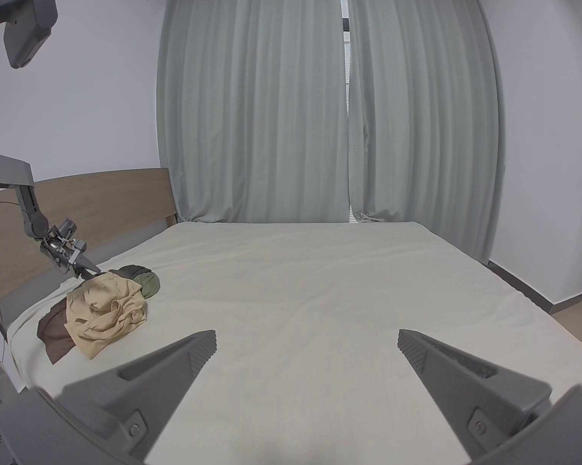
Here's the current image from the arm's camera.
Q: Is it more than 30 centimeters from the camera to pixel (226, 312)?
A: Yes.
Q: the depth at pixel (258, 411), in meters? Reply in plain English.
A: In camera coordinates, pixel (258, 411) has a depth of 0.265 meters.
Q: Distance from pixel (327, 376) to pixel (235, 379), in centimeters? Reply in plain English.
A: Going straight from pixel (235, 379) to pixel (327, 376) covers 18.1 centimeters.
